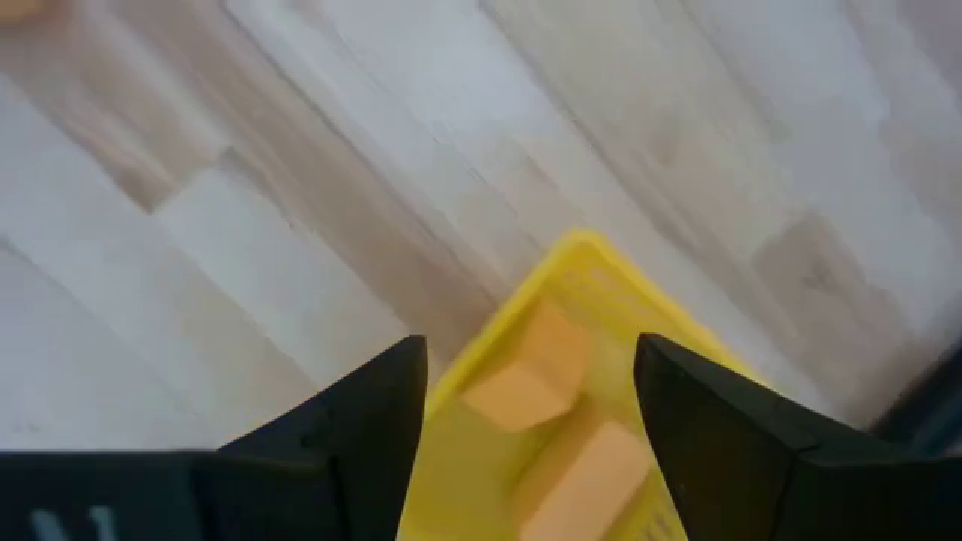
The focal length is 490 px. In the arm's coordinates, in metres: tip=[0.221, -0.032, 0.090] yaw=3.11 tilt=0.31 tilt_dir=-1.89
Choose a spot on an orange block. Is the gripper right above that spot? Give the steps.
Orange block: at (526, 391)
Where the gripper would land: (491, 303)
Offset right in the picture ≈ 0.012 m
Offset up in the picture ≈ -0.032 m
Picture right, in the arm's axes = (cos(yaw), sin(yaw)) = (cos(3.11), sin(3.11)) = (-1.000, 0.032)
Picture up, in the arm's axes = (-sin(yaw), cos(yaw)) = (-0.032, -1.000)
Move = offset right × picture right + offset up × picture up = 0.012 × (-1.000, 0.032) + (-0.032) × (-0.032, -1.000) = (-0.011, 0.032) m
Goal = tip + move = (0.221, -0.032) + (-0.011, 0.032) = (0.210, 0.000) m
Length of the move = √((-0.011)² + 0.032²) = 0.034 m
Lined up (within 0.02 m)? 0.034 ≥ 0.02, so no
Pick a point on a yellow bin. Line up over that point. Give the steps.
Yellow bin: at (472, 457)
Where the gripper would land: (491, 303)
Offset right in the picture ≈ -0.008 m
Offset up in the picture ≈ -0.068 m
Picture right, in the arm's axes = (cos(yaw), sin(yaw)) = (cos(3.11), sin(3.11)) = (-1.000, 0.032)
Picture up, in the arm's axes = (-sin(yaw), cos(yaw)) = (-0.032, -1.000)
Move = offset right × picture right + offset up × picture up = -0.008 × (-1.000, 0.032) + (-0.068) × (-0.032, -1.000) = (0.010, 0.068) m
Goal = tip + move = (0.221, -0.032) + (0.010, 0.068) = (0.231, 0.036) m
Length of the move = √(0.010² + 0.068²) = 0.069 m
Lined up before moving (within 0.02 m)? 0.069 ≥ 0.02, so no
